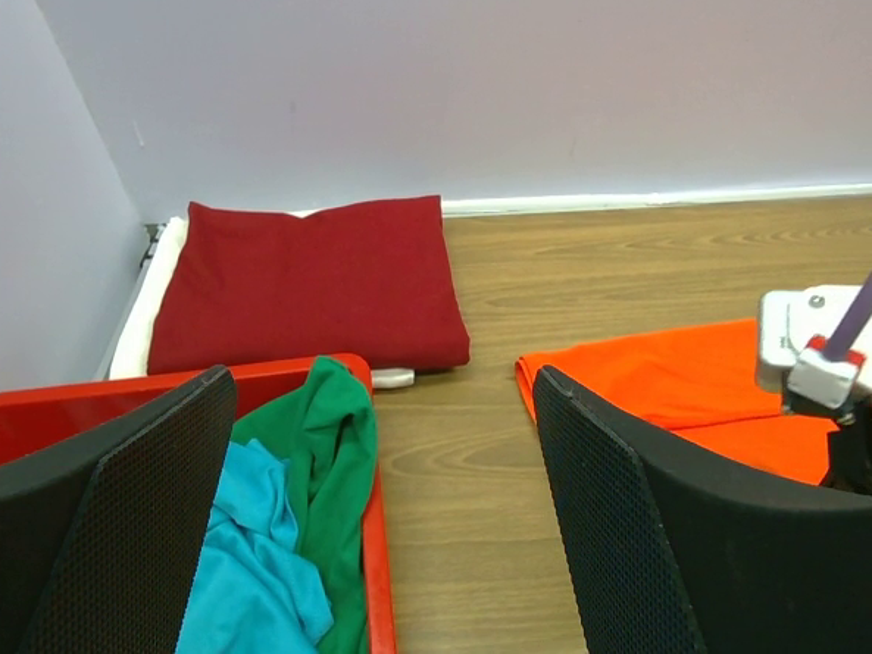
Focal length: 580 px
Q: Estimate the distance from the camera to the orange t-shirt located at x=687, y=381. (Unit: centimeters) Number only.
A: 48.4
